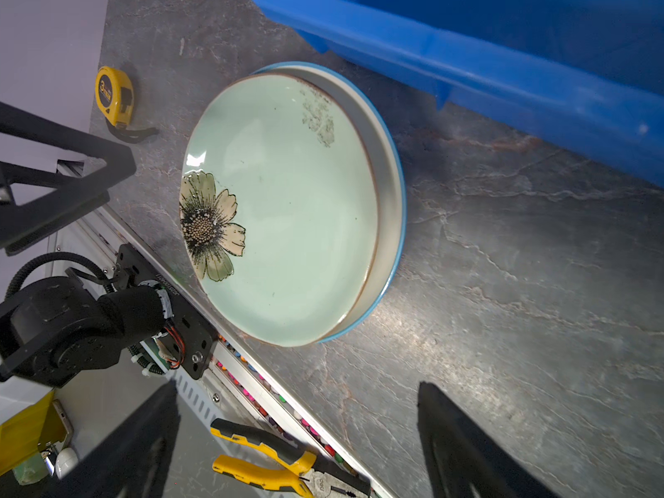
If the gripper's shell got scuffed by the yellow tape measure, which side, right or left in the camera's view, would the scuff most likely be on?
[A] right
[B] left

B

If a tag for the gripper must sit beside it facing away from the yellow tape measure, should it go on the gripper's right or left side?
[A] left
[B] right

B

